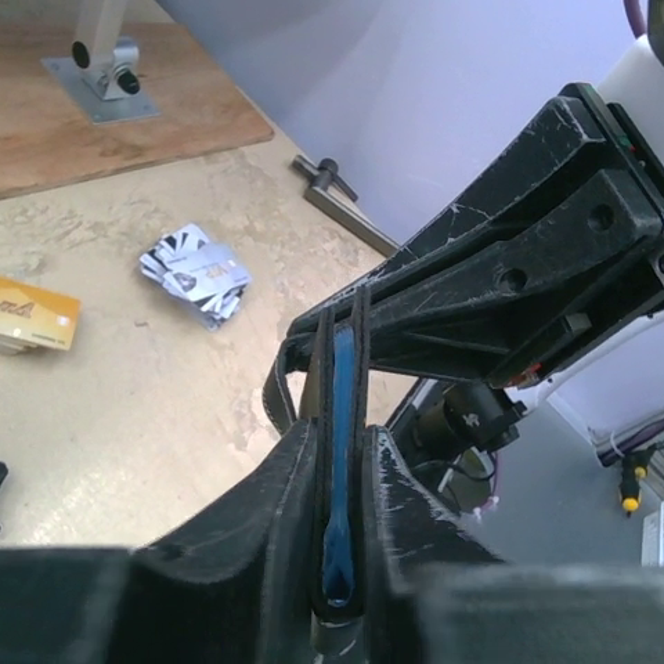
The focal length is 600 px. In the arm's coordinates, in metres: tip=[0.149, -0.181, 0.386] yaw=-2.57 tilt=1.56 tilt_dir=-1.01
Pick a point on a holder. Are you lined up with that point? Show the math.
Holder: at (339, 375)
Going straight down, the gripper lands: below the picture
Error right in the picture ≈ -0.011 m
Error up in the picture ≈ 0.003 m
Picture right, in the arm's axes = (cos(yaw), sin(yaw)) = (cos(-2.57), sin(-2.57)) = (-0.841, -0.541)
Picture up, in the arm's axes = (-sin(yaw), cos(yaw)) = (0.541, -0.841)
Move = error right * picture right + error up * picture up = -0.011 * (-0.841, -0.541) + 0.003 * (0.541, -0.841) = (0.011, 0.003) m
New position = tip + move = (0.149, -0.181) + (0.011, 0.003) = (0.160, -0.178) m
Length of the move = sqrt(0.011^2 + 0.003^2) = 0.011 m
Lined up (within 0.02 m)? 0.011 < 0.02, so yes
